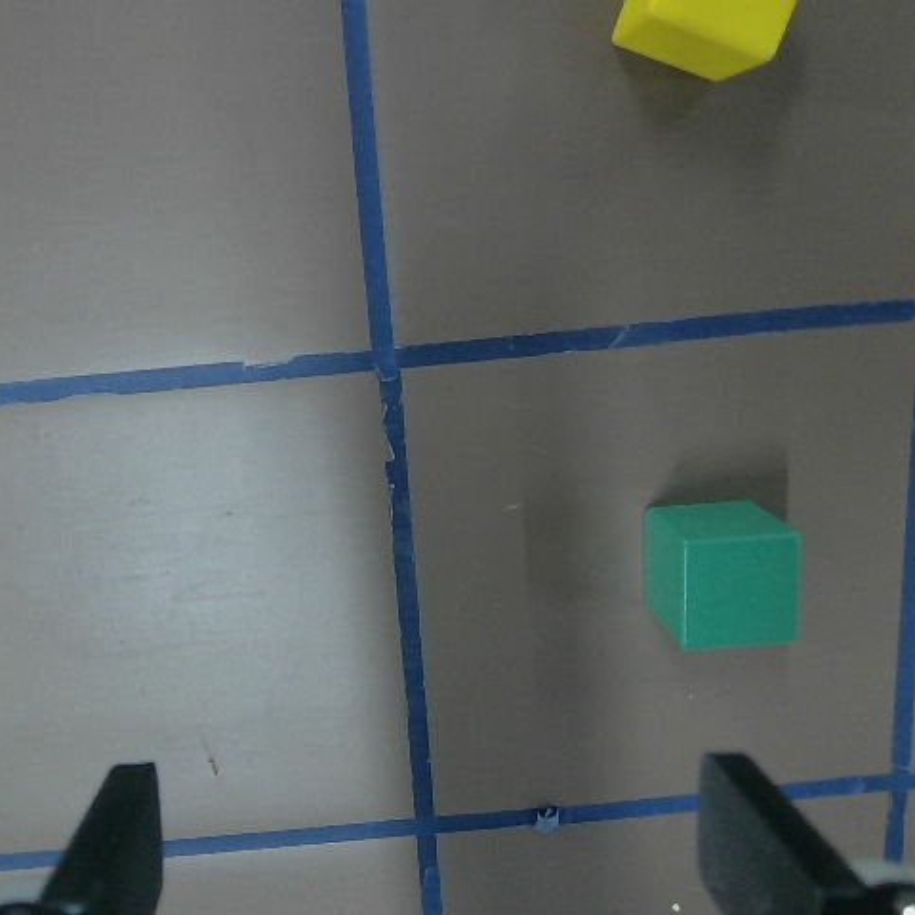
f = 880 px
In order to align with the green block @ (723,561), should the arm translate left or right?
right
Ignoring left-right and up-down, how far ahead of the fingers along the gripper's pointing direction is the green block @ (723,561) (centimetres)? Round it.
20
